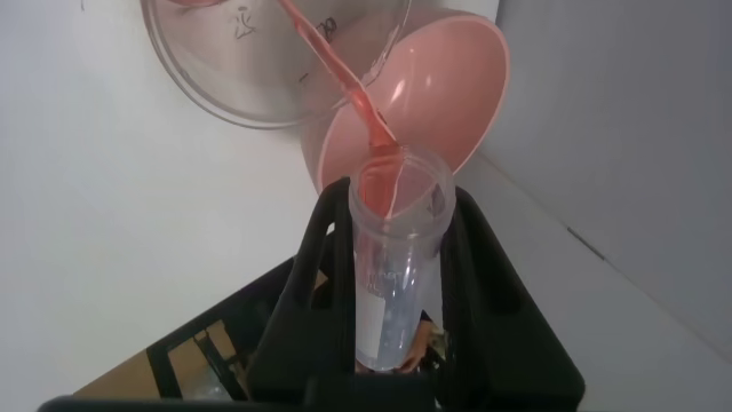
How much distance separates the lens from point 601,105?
27.6 centimetres

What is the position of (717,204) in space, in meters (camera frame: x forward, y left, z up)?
(0.242, -0.234, 0.004)

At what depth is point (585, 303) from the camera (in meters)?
0.401

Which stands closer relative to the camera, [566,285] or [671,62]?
[671,62]

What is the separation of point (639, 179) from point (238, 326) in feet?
2.944

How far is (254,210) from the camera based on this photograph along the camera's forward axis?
306 millimetres

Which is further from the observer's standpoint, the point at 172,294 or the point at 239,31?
the point at 172,294

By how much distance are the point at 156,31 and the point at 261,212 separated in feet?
0.532

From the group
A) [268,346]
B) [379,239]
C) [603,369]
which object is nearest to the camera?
[268,346]

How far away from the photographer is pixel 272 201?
1.021ft

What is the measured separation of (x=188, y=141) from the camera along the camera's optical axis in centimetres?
22.8

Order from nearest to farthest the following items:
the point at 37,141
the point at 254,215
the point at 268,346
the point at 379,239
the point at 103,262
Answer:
the point at 268,346
the point at 379,239
the point at 37,141
the point at 103,262
the point at 254,215

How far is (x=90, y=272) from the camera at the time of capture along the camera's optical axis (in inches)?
9.94

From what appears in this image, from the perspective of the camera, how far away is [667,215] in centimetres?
27.8

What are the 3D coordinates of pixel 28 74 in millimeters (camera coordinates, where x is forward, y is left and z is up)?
(161, 146, 59)

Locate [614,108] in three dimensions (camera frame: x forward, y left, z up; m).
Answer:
(0.267, -0.183, 0.074)

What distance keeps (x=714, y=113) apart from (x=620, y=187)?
0.091m

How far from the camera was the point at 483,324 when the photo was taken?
0.247 feet

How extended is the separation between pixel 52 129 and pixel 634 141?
0.361 m

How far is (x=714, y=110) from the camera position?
8.52 inches

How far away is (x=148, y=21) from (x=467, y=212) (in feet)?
0.562

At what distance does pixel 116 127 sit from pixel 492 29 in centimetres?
21.3

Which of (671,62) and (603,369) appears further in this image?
(603,369)
